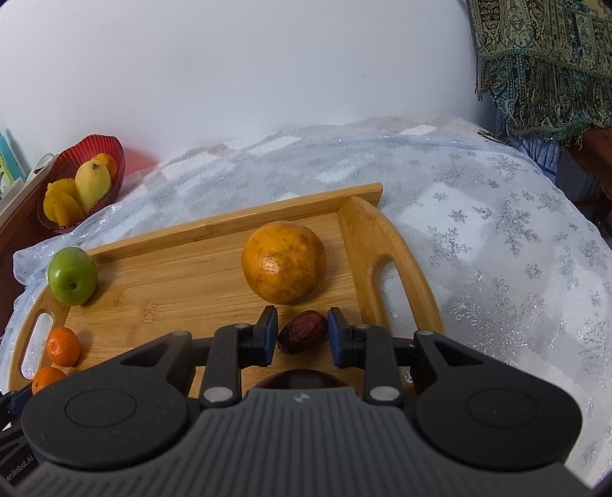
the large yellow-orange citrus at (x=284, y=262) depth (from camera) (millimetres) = 162
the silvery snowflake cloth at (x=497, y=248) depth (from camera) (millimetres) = 197
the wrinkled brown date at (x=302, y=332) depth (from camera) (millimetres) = 134
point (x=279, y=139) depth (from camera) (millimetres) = 470
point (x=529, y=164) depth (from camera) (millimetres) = 294
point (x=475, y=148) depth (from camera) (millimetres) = 323
